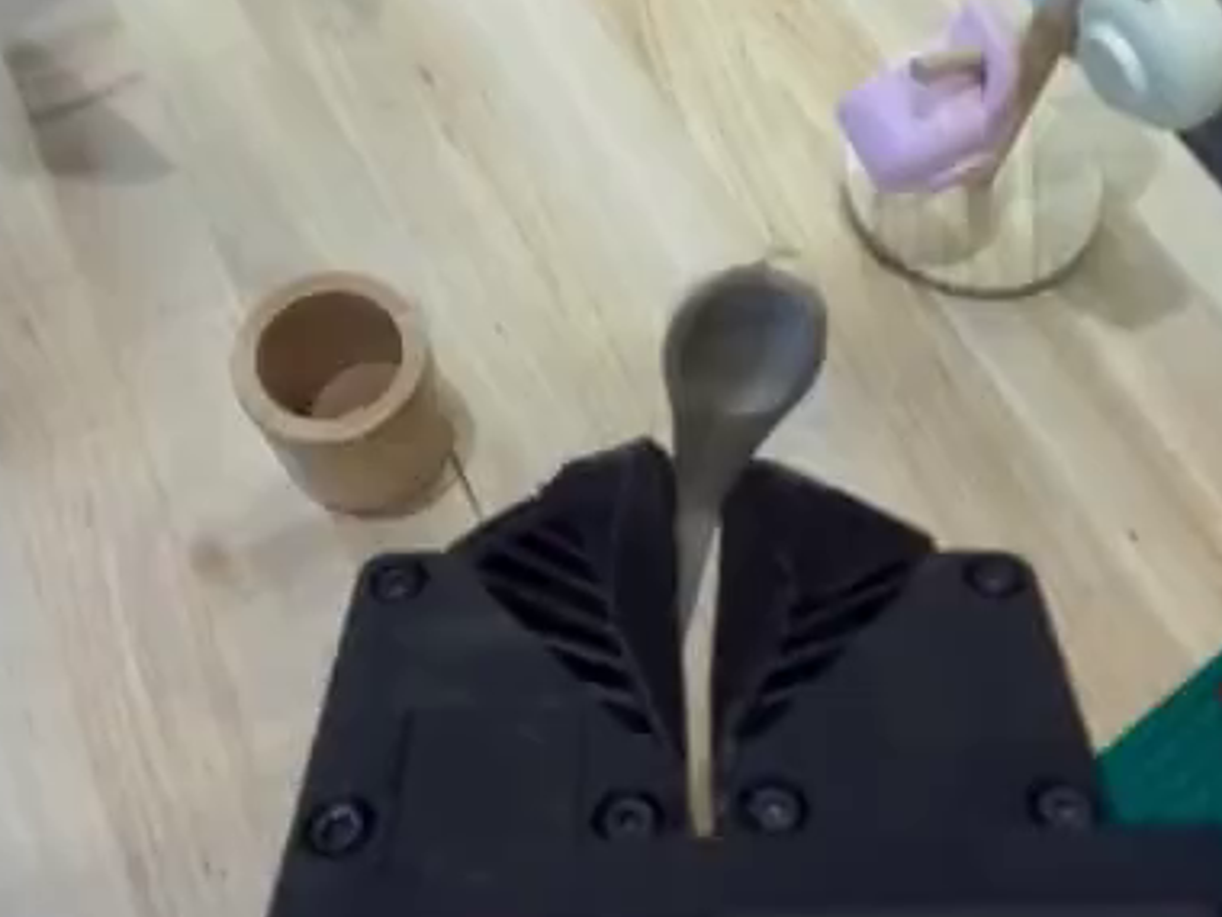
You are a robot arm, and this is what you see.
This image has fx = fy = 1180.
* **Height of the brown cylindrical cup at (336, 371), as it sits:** 5.7 cm.
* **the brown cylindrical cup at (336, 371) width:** 5.2 cm.
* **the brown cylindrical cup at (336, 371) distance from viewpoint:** 40.1 cm.
